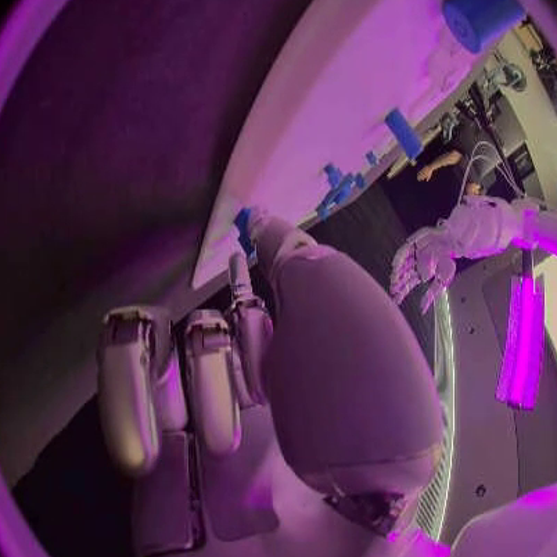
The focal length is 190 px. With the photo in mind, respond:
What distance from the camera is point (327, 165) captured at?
4.92 inches

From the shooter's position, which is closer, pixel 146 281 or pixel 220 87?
pixel 220 87

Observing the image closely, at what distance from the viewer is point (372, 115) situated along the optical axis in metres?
0.097

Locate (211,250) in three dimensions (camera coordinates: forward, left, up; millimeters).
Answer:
(135, 50, 17)

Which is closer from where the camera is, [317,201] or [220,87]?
[220,87]

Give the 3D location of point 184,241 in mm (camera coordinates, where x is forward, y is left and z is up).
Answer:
(109, 59, 19)

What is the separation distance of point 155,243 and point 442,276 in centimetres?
45.1

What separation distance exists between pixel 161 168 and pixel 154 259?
5.5cm

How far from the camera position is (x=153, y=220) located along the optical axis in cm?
7.4

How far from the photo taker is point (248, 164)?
3.07 inches

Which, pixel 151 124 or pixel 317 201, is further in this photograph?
pixel 317 201

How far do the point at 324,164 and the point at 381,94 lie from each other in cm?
5.7

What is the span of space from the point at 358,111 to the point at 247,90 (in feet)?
0.201

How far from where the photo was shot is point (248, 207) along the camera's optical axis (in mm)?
112

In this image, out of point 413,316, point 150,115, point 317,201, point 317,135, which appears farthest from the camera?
point 413,316

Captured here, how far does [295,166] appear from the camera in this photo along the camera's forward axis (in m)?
0.100

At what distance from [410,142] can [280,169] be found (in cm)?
11.4

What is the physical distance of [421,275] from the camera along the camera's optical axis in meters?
0.326

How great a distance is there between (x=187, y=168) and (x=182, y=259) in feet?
0.227

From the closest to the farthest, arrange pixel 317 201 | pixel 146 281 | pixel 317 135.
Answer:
pixel 317 135
pixel 146 281
pixel 317 201

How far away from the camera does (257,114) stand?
6.3 centimetres

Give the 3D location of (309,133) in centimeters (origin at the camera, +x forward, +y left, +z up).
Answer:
(7.5, -1.3, 5.3)

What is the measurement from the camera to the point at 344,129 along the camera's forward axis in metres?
0.093
